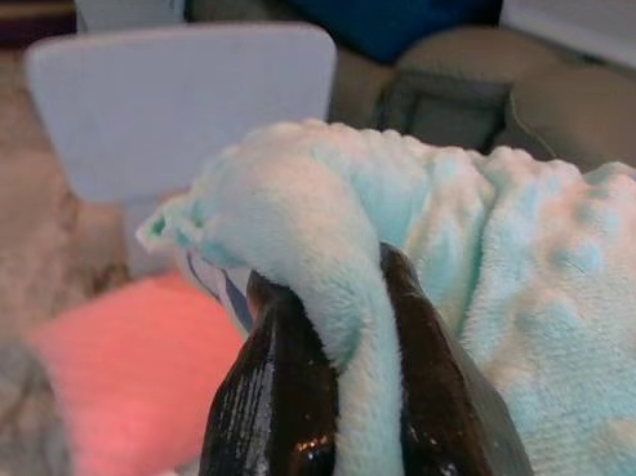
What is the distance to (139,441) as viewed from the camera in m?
0.532

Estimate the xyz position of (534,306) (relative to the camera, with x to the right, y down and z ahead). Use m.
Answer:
(0.039, 0.012, 0.096)

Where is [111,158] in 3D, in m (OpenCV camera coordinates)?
(-0.239, -0.093, 0.603)

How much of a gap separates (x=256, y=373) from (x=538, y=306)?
0.186ft

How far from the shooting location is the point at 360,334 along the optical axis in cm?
6.7

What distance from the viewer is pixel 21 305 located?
1.048 m

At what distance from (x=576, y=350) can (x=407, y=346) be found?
0.124 feet

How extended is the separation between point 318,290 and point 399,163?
0.061m

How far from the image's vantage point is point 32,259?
1.139 metres

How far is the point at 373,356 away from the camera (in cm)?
6.5

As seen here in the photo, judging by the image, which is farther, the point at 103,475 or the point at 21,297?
the point at 21,297

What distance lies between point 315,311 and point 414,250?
0.048 metres

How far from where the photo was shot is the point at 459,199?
4.85 inches

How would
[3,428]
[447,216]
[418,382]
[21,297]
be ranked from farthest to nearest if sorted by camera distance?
[21,297]
[3,428]
[447,216]
[418,382]

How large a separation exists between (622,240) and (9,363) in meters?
1.077

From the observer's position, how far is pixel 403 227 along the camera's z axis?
0.374 ft

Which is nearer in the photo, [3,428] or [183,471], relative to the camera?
[183,471]

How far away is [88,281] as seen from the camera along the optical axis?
1.118 metres

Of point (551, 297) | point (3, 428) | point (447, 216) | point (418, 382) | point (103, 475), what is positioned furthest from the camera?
point (3, 428)

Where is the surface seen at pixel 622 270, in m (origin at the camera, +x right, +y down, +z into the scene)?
(0.058, 0.006, 0.102)

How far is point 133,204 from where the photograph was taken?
0.653 meters

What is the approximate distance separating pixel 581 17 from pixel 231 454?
3.360ft

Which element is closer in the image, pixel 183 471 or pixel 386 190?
pixel 386 190
